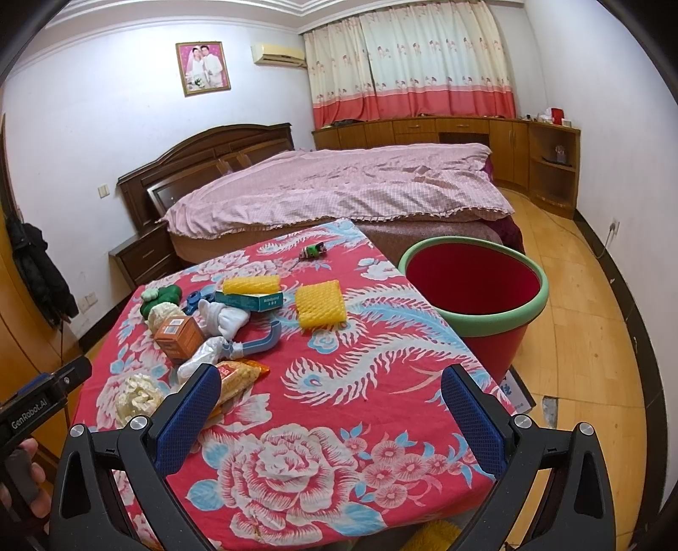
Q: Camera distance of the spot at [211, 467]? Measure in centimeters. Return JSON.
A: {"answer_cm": 17.3}
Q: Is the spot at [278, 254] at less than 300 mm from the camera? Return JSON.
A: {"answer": false}
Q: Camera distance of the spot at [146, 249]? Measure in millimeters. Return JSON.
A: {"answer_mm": 1420}
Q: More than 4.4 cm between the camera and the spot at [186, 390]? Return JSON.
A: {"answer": true}
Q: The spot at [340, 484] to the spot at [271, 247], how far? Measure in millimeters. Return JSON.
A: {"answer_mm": 465}
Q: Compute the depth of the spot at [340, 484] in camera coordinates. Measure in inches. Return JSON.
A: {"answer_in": 6.0}
